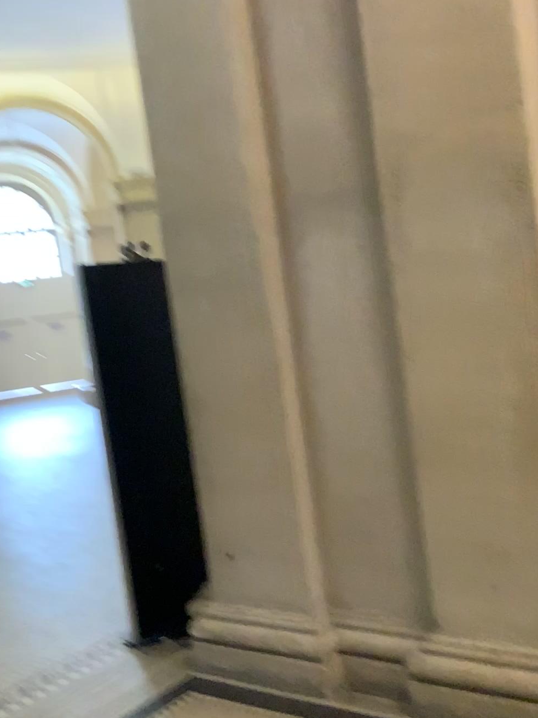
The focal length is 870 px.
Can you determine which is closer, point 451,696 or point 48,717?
point 451,696

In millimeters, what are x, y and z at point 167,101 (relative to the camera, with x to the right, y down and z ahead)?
(-398, -1019, 3470)

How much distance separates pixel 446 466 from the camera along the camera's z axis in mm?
2928

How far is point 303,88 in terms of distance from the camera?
3.21 m

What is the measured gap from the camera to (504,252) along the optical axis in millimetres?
2693

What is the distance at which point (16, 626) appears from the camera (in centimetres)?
459

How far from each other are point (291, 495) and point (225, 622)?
659mm

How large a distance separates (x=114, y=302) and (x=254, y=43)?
4.74 feet

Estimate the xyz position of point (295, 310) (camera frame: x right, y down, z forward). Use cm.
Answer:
(10, -19, 336)

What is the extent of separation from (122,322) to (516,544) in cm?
219

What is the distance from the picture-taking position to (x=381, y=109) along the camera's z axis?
2.92 m

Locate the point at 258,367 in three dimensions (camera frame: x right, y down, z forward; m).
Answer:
(-0.04, 0.04, 3.40)

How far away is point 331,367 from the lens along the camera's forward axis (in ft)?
10.8

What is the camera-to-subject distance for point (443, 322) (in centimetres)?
288

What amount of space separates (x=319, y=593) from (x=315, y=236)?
1403 mm

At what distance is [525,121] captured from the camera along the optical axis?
264cm

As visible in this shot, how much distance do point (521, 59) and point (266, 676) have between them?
243 centimetres

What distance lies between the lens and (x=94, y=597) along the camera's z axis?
485 centimetres

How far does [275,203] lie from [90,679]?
7.18 feet
